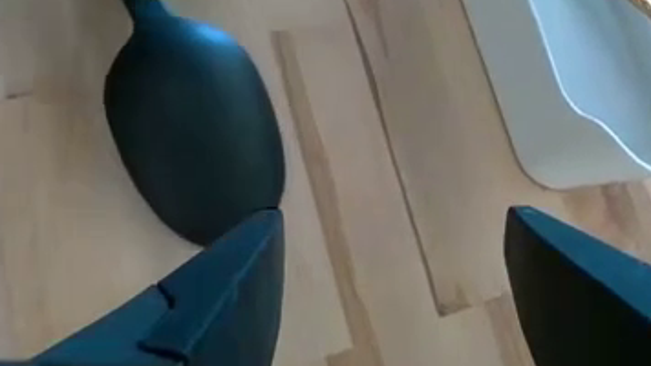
The distance from the point at (158, 246) to the black spoon at (194, 125) is fifty-five millimetres.
From the lens, the point at (306, 13) is about three hundred one millimetres away.
The depth of the black spoon at (194, 125) is two hundred fifty-two millimetres.
The point at (567, 103) and the point at (564, 242) are one hundred eighty-five millimetres apart.
